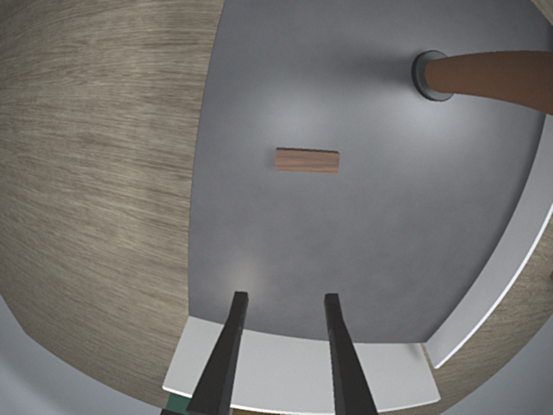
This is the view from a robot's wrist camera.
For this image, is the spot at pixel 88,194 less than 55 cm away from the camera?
No
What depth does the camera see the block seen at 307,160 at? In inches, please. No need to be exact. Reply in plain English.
The camera sees the block seen at 307,160 at a depth of 14 in.
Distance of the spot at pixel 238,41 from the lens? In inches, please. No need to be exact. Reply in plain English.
Looking through the camera, the spot at pixel 238,41 is about 12 in away.
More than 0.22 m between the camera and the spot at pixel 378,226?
Yes
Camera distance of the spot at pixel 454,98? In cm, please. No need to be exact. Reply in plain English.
The distance from the camera to the spot at pixel 454,98 is 32 cm.
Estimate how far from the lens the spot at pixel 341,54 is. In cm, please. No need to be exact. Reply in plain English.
The spot at pixel 341,54 appears at a camera distance of 31 cm.
